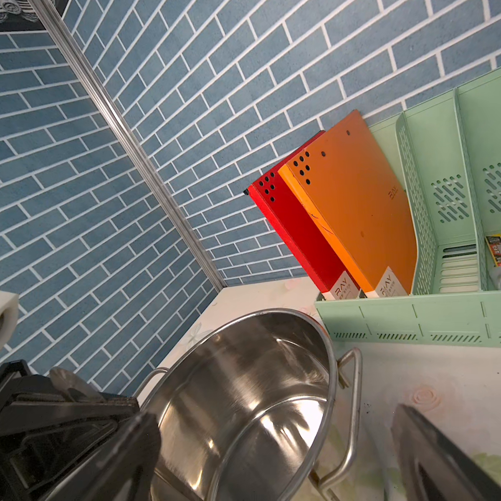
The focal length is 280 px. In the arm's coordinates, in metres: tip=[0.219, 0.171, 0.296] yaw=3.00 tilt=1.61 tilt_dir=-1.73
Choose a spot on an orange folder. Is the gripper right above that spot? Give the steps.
Orange folder: pixel (352, 203)
Where the gripper would land: below the image
Offset right in the image ≈ 0.104 m
Offset up in the image ≈ 0.357 m
Image right, in the arm's axes = (cos(yaw), sin(yaw)) = (cos(3.00), sin(3.00)) = (-0.990, 0.141)
Image up, in the arm's axes = (-sin(yaw), cos(yaw)) = (-0.141, -0.990)
Move = offset right * image right + offset up * image up = 0.104 * (-0.990, 0.141) + 0.357 * (-0.141, -0.990) = (-0.153, -0.339) m
Target = tip + move = (0.219, 0.171) + (-0.153, -0.339) = (0.066, -0.168) m
Length of the move = sqrt((-0.153)^2 + (-0.339)^2) = 0.372 m
Lined up (within 0.02 m)? 0.372 >= 0.02, so no
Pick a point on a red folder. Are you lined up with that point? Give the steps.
Red folder: pixel (296, 234)
Where the gripper would land: below the image
Offset right in the image ≈ 0.008 m
Offset up in the image ≈ 0.354 m
Image right, in the arm's axes = (cos(yaw), sin(yaw)) = (cos(3.00), sin(3.00)) = (-0.990, 0.141)
Image up, in the arm's axes = (-sin(yaw), cos(yaw)) = (-0.141, -0.990)
Move = offset right * image right + offset up * image up = 0.008 * (-0.990, 0.141) + 0.354 * (-0.141, -0.990) = (-0.058, -0.349) m
Target = tip + move = (0.219, 0.171) + (-0.058, -0.349) = (0.161, -0.178) m
Length of the move = sqrt((-0.058)^2 + (-0.349)^2) = 0.354 m
Lined up (within 0.02 m)? 0.354 >= 0.02, so no
